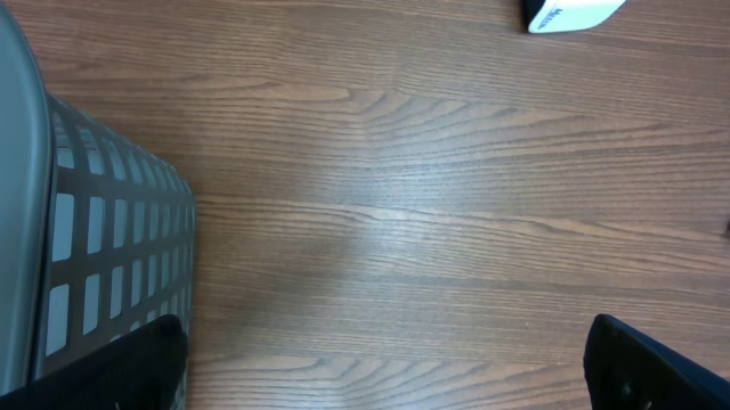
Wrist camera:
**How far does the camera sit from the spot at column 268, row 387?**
38.5 cm, roughly.

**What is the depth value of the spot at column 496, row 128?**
It's roughly 40.8 cm from the lens.

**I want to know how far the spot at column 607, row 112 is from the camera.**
Around 42.0 cm.

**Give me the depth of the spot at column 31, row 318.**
The camera is 11.4 cm from the spot at column 31, row 318.

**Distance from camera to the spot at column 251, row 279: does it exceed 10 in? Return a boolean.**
true

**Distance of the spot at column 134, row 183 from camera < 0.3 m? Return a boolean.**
true

